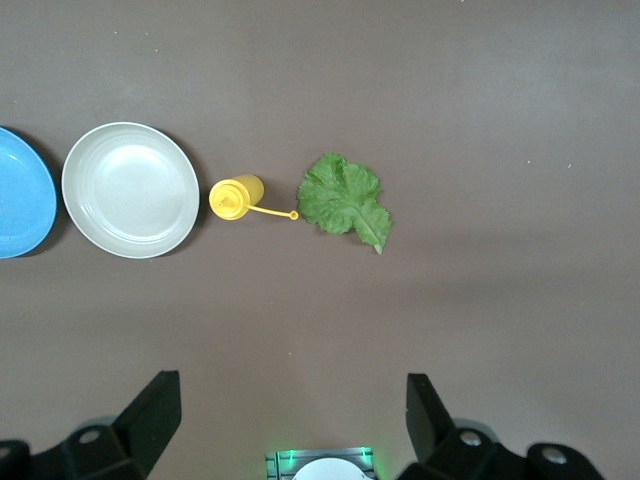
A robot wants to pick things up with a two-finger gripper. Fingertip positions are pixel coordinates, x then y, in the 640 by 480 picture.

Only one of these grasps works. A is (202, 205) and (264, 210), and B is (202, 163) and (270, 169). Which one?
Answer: A

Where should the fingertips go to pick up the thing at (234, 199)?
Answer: [[217, 173], [249, 221]]

